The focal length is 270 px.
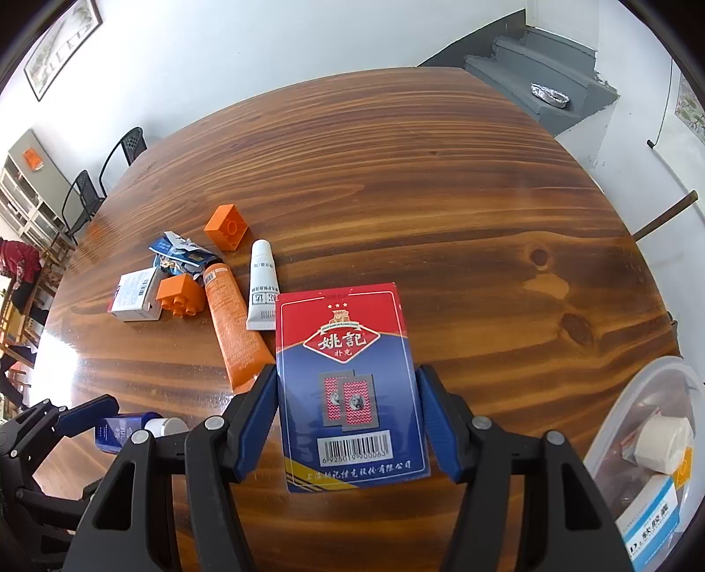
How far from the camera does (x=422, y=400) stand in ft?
0.328

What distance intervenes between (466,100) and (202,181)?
430mm

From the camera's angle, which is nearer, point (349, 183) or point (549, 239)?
point (549, 239)

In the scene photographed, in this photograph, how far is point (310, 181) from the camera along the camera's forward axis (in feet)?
0.842

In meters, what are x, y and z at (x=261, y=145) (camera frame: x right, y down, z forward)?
(-0.123, -0.224, 0.331)

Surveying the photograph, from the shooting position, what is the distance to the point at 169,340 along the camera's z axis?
19.6 centimetres

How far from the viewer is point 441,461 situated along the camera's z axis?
73 millimetres

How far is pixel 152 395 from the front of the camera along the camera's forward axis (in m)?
0.173

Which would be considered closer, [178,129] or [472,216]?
[472,216]

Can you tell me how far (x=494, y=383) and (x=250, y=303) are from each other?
0.165 meters

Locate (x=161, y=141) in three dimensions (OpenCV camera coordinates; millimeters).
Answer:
(-552, -475, 557)

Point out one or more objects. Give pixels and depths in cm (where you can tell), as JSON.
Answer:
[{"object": "flat red-and-blue playing-card box", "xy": [347, 378], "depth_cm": 10.5}, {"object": "clear plastic container", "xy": [635, 396]}, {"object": "round wooden table", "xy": [440, 198], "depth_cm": 21.4}]

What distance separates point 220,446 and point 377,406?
0.197 ft

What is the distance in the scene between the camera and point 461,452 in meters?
0.065

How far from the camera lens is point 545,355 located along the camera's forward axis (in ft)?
0.449

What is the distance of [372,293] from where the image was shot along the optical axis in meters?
0.123

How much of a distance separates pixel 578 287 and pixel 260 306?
23.6 cm

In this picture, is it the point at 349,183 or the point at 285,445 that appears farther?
the point at 349,183
